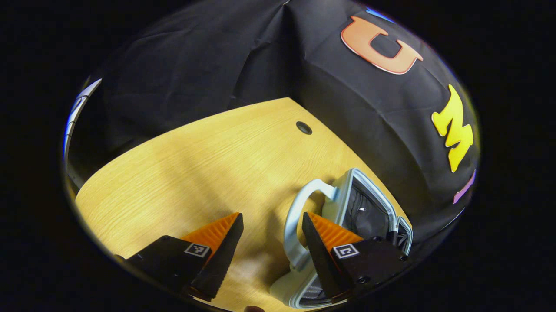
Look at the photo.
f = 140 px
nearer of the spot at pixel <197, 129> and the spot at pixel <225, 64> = spot at pixel <197, 129>
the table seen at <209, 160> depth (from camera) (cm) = 15.2
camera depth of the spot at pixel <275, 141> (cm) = 23.9
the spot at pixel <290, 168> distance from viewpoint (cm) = 21.8
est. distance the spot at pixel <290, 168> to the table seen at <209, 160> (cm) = 12.3
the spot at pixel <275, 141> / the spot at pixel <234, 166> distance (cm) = 10.0
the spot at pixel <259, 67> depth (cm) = 40.5
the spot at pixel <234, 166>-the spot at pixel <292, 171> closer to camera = spot at pixel <234, 166>
